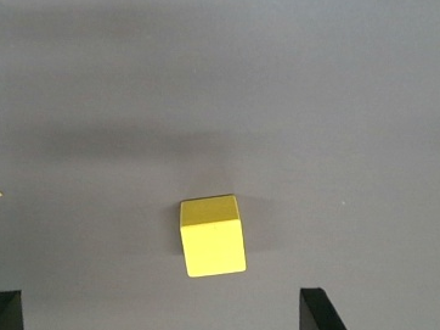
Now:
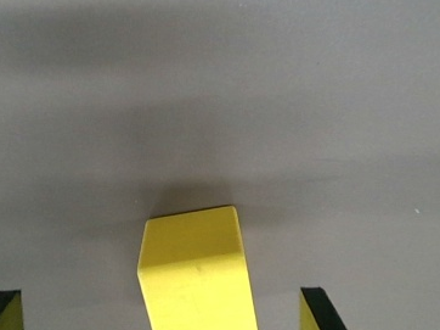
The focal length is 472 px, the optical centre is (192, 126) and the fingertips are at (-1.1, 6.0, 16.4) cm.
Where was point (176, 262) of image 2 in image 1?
[202, 223]
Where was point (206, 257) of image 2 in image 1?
[218, 221]
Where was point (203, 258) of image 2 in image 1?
[217, 222]
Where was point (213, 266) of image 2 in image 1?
[223, 226]
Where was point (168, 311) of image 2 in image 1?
[196, 251]
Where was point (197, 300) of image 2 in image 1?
[213, 245]
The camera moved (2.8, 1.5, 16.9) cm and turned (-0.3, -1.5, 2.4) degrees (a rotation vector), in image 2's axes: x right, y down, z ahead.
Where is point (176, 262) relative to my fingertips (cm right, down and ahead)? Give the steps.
Match in image 1: (202, 223)
Lens distortion: small
Corrected for the turn = (202, 223) rotated by (0.3, 1.5, -2.4) degrees = (218, 220)
Disparity in x = 218 - 176 = 42 px
Pixels from centre = 218 - 192 = 26 px
Depth = (focal length × move right - pixels from centre × move ahead) / disparity = (472 × 2.8 - 26 × 16.9) / 42 = (1321.6 - 439.4) / 42 = 882.2 / 42 = 21.0 cm
Right of the camera = (x - centre x) × depth / focal length = (176 - 192) × 21.0 / 472 = -0.7 cm
Down from the camera = (y - centre y) × depth / focal length = (262 - 126) × 21.0 / 472 = 6.1 cm
Offset = (right, down, depth) - fingertips = (-0.7, 6.1, 21.0) - (-1.1, 6.0, 16.4) = (0.4, 0.1, 4.6) cm
Would the fingertips close on that exact spot? no
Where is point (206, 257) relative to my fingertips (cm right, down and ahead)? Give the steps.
Match in image 1: (218, 221)
Lens distortion: small
Corrected for the turn = (218, 221) rotated by (0.3, 1.5, -2.4) degrees = (234, 217)
Disparity in y = 217 - 257 = -40 px
Pixels from centre = 217 - 126 = 91 px
Depth = (focal length × move down - pixels from centre × move ahead) / disparity = (472 × 1.5 - 91 × 16.9) / (-40) = (708 - 1537.9) / (-40) = -829.9 / (-40) = 20.7 cm
Right of the camera = (x - centre x) × depth / focal length = (206 - 192) × 20.7 / 472 = 0.6 cm
Down from the camera = (y - centre y) × depth / focal length = (257 - 126) × 20.7 / 472 = 5.7 cm
Offset = (right, down, depth) - fingertips = (0.6, 5.7, 20.7) - (-1.1, 6.0, 16.4) = (1.7, -0.3, 4.3) cm
Would the fingertips close on that exact spot? no
